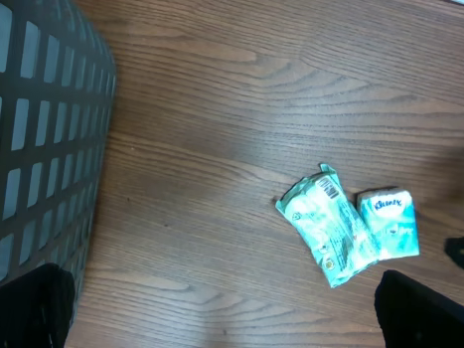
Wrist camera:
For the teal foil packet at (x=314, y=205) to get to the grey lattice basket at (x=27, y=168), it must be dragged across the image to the left.
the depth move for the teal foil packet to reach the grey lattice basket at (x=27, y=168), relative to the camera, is closer
